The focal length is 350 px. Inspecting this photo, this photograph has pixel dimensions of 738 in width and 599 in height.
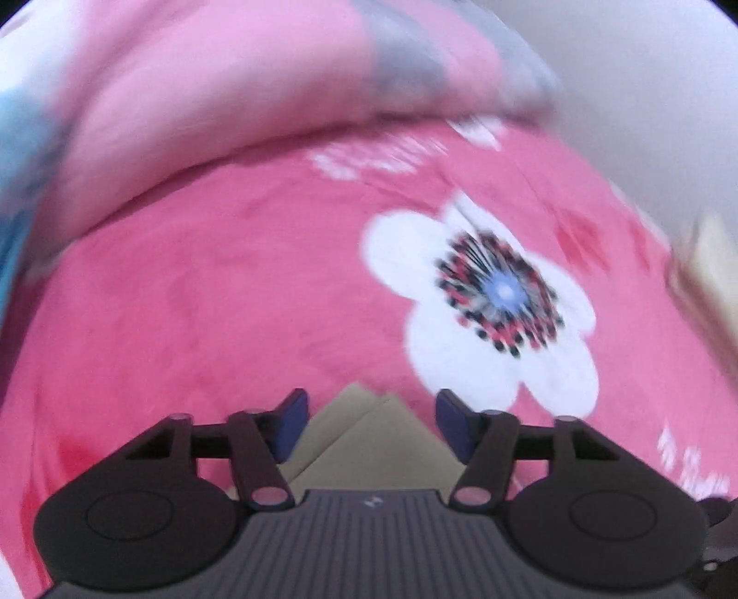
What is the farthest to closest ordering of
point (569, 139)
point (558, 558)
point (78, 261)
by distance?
point (569, 139) > point (78, 261) > point (558, 558)

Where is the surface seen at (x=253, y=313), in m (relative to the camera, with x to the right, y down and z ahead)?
(-0.082, -0.005, 0.235)

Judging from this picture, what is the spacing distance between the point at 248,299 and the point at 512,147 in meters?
0.48

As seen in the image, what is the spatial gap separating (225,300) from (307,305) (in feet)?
0.20

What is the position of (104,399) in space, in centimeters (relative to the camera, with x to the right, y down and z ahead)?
(-17.8, 5.3, 17.6)

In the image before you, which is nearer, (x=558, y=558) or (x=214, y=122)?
(x=558, y=558)

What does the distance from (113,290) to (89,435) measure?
113mm

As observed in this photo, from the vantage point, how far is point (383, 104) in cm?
35.9

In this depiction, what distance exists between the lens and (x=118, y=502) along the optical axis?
0.159 ft

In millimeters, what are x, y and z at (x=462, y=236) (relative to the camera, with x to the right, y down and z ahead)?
(90, -82, 322)

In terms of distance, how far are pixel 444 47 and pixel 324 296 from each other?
1.325 ft

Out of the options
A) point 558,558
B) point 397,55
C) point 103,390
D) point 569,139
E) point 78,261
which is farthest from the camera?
point 569,139

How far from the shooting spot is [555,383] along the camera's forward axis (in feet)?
0.85

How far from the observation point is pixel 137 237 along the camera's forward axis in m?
0.24

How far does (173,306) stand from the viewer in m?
0.22

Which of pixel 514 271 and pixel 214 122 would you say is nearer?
pixel 214 122

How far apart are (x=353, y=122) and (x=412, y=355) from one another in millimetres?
300

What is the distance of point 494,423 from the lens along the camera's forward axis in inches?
3.67

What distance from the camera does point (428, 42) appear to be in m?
0.34

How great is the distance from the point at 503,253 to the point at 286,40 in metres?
0.30

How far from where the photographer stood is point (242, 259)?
0.26 meters

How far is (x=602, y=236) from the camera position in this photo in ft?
1.33

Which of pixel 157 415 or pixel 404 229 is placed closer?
pixel 157 415
